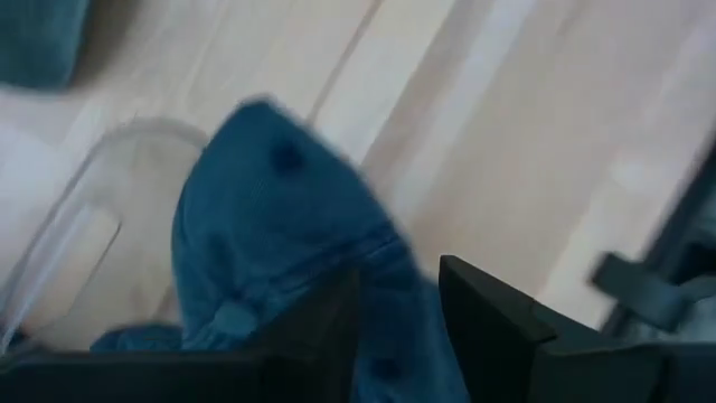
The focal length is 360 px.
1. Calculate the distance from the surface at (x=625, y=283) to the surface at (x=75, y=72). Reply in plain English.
Measured point to point, the surface at (x=625, y=283) and the surface at (x=75, y=72) are 39.2cm apart.
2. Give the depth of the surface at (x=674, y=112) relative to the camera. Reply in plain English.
The z-distance from the camera to the surface at (x=674, y=112) is 23.4cm.
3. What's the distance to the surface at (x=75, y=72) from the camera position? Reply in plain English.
The surface at (x=75, y=72) lies at roughly 24.9cm from the camera.
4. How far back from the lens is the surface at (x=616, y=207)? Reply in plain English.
The surface at (x=616, y=207) has a depth from the camera of 23.4cm.
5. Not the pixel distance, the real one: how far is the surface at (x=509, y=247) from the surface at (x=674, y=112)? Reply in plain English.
The surface at (x=509, y=247) and the surface at (x=674, y=112) sit about 14.0cm from each other.
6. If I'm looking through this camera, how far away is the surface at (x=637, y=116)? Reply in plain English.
The depth of the surface at (x=637, y=116) is 23.5cm.
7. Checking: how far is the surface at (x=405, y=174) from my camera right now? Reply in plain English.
The depth at the surface at (x=405, y=174) is 24.0cm.
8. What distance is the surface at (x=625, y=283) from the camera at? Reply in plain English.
In this image, the depth of the surface at (x=625, y=283) is roughly 22.5cm.
